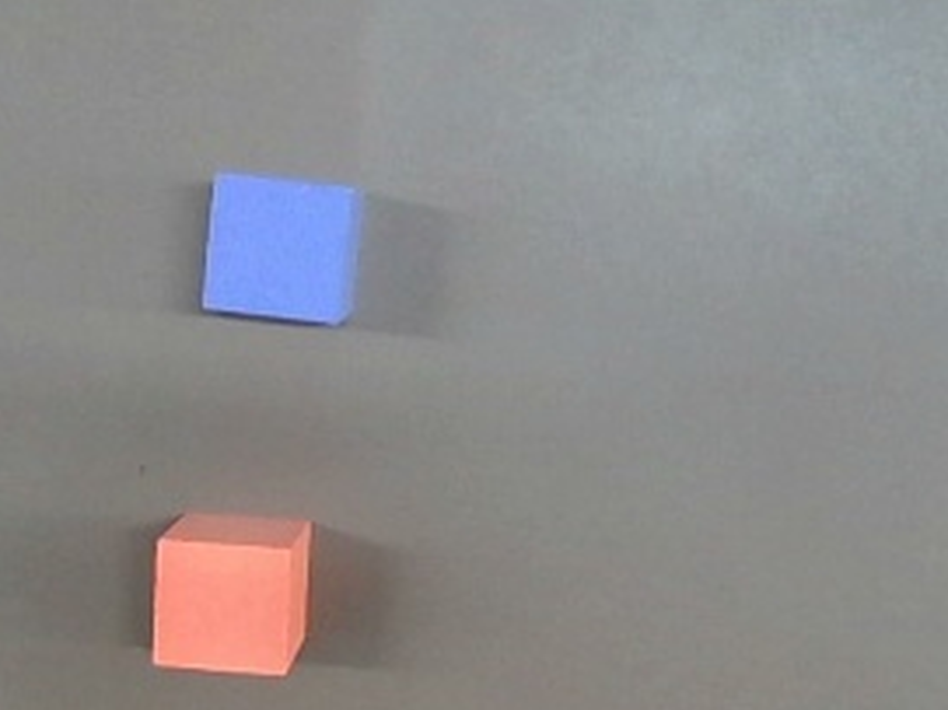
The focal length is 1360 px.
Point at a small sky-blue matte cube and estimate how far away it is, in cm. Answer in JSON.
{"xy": [281, 236], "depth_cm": 59.2}
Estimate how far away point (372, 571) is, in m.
0.678
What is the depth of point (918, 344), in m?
0.653
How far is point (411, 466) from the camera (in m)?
0.670
